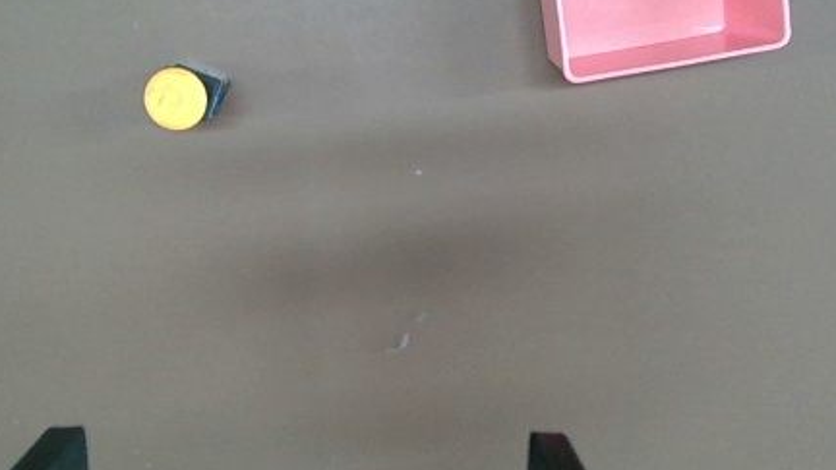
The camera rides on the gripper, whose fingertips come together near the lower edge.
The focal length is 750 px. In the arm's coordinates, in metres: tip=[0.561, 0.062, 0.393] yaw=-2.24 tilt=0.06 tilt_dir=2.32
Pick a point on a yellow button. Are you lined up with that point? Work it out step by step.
Yellow button: pixel (177, 99)
Where the gripper would land: (349, 164)
Gap right in the picture ~ -0.105 m
Gap up in the picture ~ 0.055 m
Picture right, in the arm's axes = (cos(yaw), sin(yaw)) = (cos(-2.24), sin(-2.24)) = (-0.620, -0.784)
Picture up, in the arm's axes = (-sin(yaw), cos(yaw)) = (0.784, -0.620)
Move = gap right * picture right + gap up * picture up = -0.105 * (-0.620, -0.784) + 0.055 * (0.784, -0.620) = (0.108, 0.048) m
Goal = tip + move = (0.561, 0.062) + (0.108, 0.048) = (0.669, 0.110) m
Length of the move = sqrt(0.108**2 + 0.048**2) = 0.118 m
Lined up (within 0.02 m)? 0.118 >= 0.02, so no
